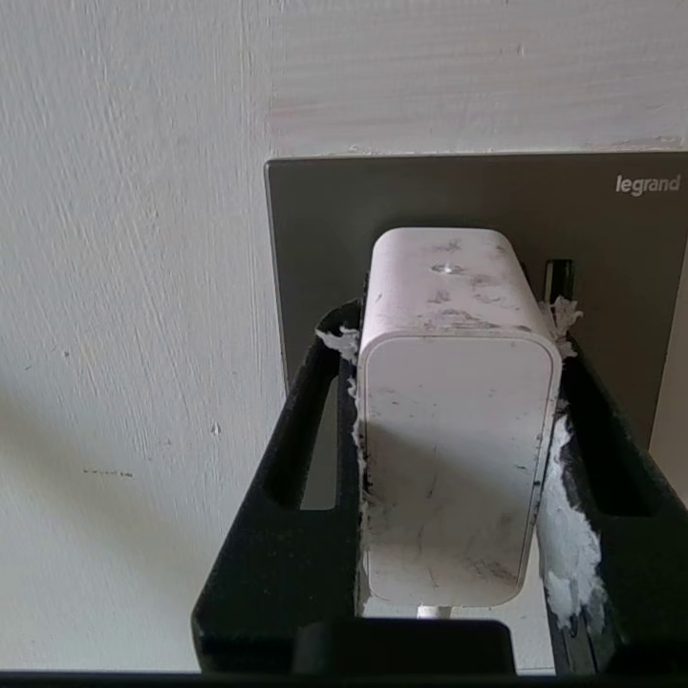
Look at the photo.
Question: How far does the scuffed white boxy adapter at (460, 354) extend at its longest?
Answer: 75 millimeters

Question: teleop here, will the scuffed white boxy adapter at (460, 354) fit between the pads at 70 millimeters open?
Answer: Yes

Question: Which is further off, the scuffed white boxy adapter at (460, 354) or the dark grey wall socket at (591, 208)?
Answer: The dark grey wall socket

